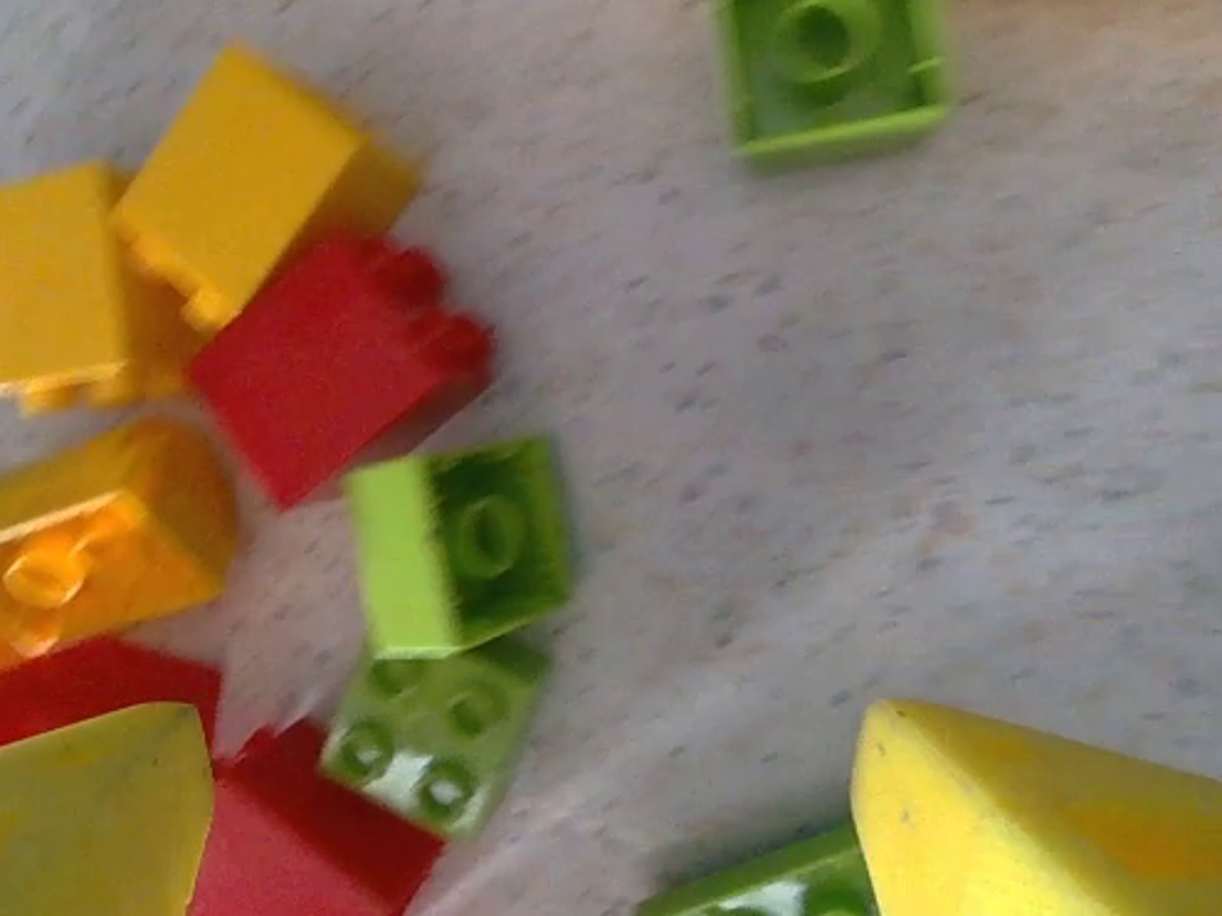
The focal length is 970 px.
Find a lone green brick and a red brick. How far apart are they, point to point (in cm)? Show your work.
Lone green brick: pixel (833, 33), depth ~ 14.9 cm
Red brick: pixel (336, 364), depth ~ 16.0 cm
Difference in the image plane ~ 9.4 cm
Depth difference = 16.0 - 14.9 = 1.1 cm
Total distance = sqrt(difference in the image plane**2 + depth difference**2) = sqrt(9.4**2 + 1.1**2) = 9.5 cm
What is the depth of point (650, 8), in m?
0.177
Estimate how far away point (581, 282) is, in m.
0.181
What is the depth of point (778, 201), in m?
0.171
